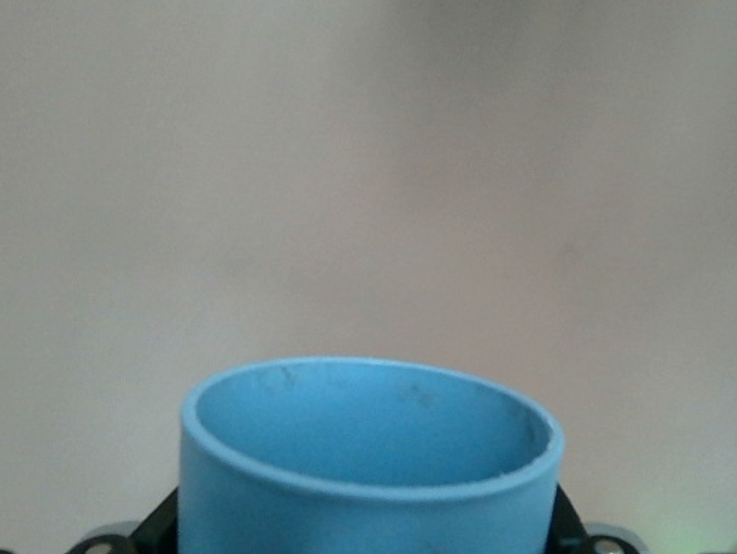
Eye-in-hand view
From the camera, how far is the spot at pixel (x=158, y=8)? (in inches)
16.0 inches.

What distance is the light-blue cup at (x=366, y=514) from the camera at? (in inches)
3.5 inches.

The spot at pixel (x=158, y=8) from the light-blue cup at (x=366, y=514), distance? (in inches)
16.2 inches.

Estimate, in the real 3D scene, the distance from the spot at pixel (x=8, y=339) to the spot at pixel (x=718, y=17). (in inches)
23.9 inches.

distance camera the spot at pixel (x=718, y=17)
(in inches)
17.5 inches.

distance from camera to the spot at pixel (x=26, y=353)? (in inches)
17.7 inches.

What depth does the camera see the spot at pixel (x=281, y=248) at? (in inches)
17.8 inches.

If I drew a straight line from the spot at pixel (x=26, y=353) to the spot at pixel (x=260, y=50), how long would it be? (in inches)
11.2 inches.

